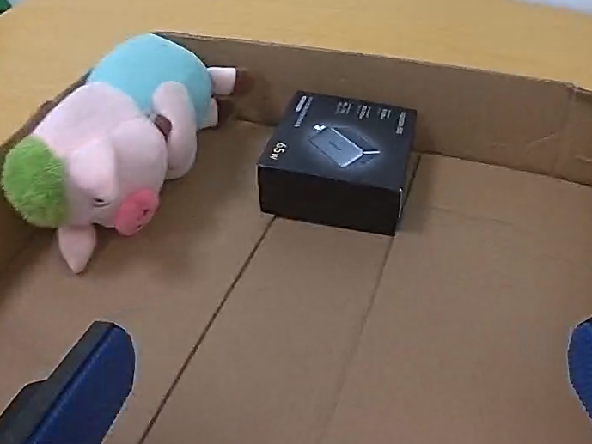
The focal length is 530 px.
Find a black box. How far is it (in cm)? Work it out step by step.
Position in the image: (340, 161)
Endpoints: (265, 149), (410, 173)
Apparent size = √((410 - 265)² + (173 - 149)²) = 147 px
Physical size ≈ 9.6 cm
Distance = focal length × physical size / apparent size = 530 × 9.6 / 147 = 34.6 cm
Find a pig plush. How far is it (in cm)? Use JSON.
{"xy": [108, 144], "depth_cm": 28.0}
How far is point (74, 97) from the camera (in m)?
0.299
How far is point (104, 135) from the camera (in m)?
0.284
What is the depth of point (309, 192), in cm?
33.7
